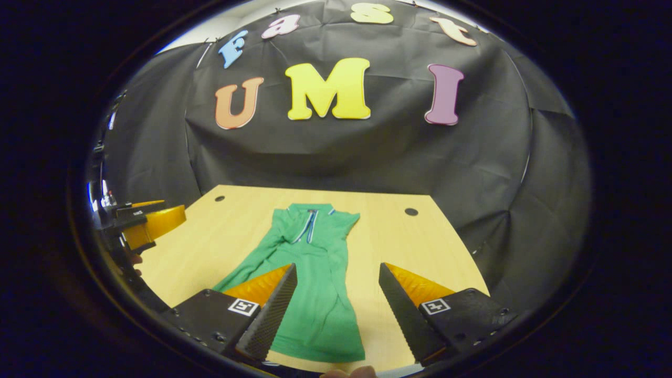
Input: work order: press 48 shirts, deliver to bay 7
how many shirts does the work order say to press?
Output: the work order says to press 48 shirts.
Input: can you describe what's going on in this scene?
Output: a gripper is reaching over a light wooden table with a piece of clothing laid out on it. behind the table hangs a dark, wrinkled backdrop with big colorful letters on it. the view is round and dark at the edges, like a fisheye lens.
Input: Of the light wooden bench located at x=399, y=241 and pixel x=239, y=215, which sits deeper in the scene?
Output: Pixel x=239, y=215, it's more distant.
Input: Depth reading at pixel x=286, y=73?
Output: Somewhere near 52.2 cm.
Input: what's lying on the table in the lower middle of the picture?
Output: a green garment, like a polo shirt
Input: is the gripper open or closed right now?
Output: it's open
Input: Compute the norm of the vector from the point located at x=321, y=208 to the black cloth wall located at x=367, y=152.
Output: approx 31.2 cm
